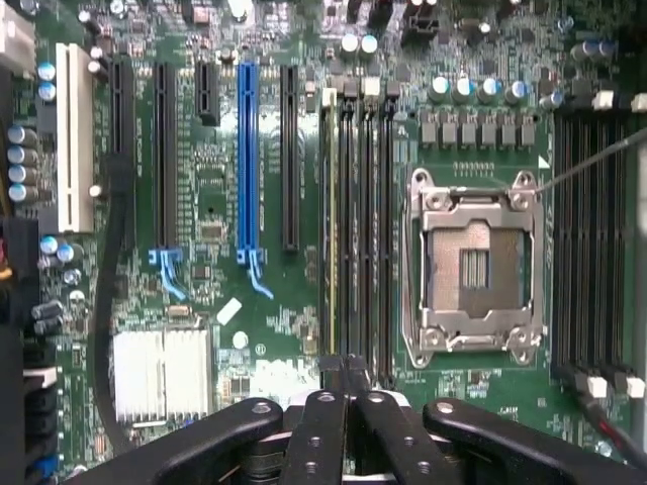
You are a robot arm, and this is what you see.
Distance of the CPU socket at x=474, y=267 from camera < 14 cm?
Answer: No.
Where along the depth axis is the spot at x=19, y=461, counting from the camera? I need it in cm.
Answer: 17.3 cm.
How far away does the spot at x=203, y=332 sit from the point where this was shot? I need it in cm.
Answer: 19.6 cm.
